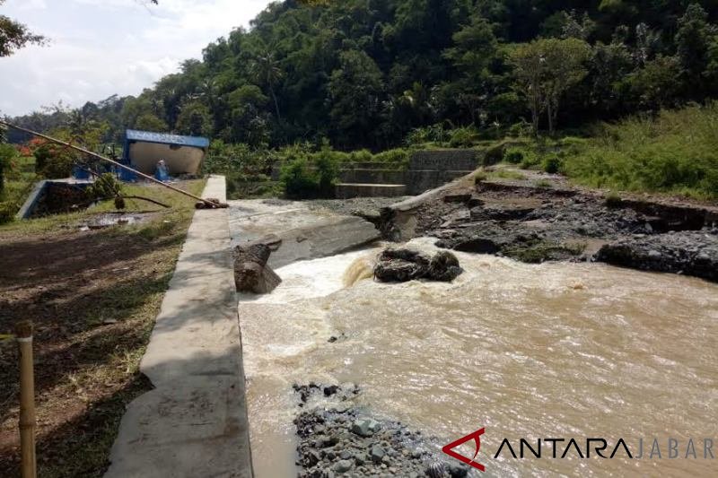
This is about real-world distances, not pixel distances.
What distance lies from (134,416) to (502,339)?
459 centimetres

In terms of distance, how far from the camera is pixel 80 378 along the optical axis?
3.04 m

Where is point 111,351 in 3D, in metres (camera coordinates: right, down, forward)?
(-1.71, 0.78, 3.42)

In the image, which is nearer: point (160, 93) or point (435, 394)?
point (435, 394)

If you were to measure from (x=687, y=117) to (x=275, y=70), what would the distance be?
4838 centimetres

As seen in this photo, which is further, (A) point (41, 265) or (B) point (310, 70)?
(B) point (310, 70)

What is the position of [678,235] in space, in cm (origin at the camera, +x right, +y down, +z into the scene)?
(601, -7, 927)

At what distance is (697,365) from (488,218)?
7560mm

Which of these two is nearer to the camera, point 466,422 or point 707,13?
point 466,422

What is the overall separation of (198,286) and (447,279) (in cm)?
510

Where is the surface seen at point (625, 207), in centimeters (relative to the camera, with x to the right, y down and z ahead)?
(598, -71, 1106)

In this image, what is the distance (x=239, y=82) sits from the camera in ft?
201

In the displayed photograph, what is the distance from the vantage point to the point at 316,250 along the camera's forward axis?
11367 millimetres

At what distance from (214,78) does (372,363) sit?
70071mm

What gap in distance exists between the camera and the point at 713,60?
86.4 feet

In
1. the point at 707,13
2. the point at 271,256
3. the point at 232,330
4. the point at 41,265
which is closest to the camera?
the point at 232,330

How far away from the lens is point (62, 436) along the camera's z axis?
2.40 metres

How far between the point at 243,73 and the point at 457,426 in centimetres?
6571

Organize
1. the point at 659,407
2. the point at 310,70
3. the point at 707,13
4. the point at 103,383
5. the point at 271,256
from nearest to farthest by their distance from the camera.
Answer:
the point at 103,383, the point at 659,407, the point at 271,256, the point at 707,13, the point at 310,70

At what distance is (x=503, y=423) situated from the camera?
4191 mm

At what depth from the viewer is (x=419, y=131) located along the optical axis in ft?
125

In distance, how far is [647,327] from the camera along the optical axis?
6344 millimetres

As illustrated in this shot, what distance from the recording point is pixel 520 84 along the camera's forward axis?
108ft
